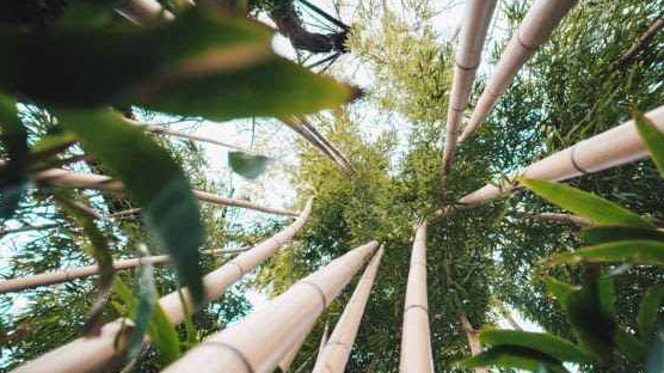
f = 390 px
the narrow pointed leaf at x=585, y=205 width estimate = 17 mm
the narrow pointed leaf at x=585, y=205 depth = 291 mm
